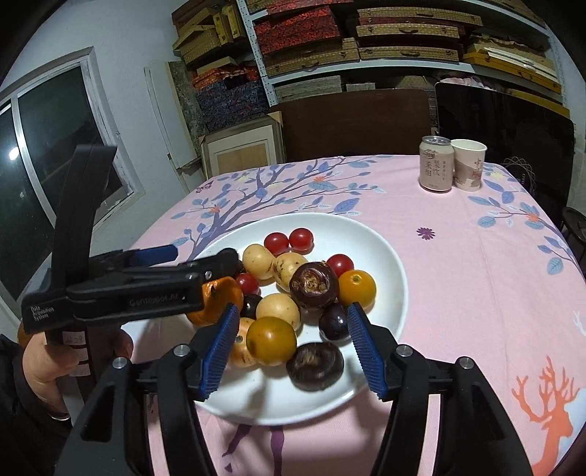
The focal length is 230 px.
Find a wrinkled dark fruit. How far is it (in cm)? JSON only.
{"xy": [314, 281], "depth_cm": 18.3}
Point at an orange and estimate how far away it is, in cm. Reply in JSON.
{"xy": [357, 285], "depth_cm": 18.2}
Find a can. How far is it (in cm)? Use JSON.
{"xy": [436, 151], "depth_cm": 28.9}
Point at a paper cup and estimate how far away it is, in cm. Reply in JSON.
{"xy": [468, 152], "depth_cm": 26.6}
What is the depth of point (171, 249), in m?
0.227
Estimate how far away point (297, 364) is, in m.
0.153
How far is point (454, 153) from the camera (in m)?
0.290
